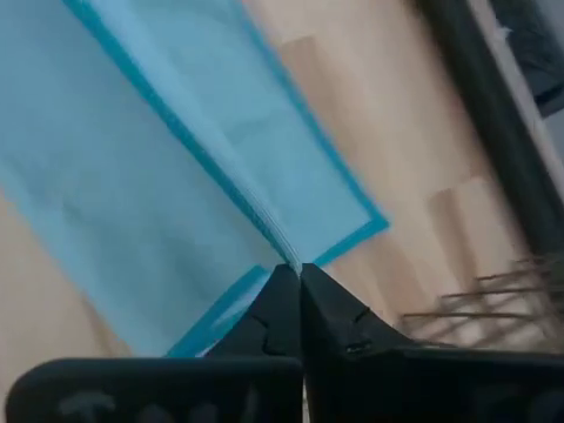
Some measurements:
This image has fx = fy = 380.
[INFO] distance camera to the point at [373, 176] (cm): 23
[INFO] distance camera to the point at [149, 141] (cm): 20
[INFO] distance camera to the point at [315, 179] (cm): 22
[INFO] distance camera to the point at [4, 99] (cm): 19
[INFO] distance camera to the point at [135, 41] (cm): 21
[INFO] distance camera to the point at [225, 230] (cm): 20
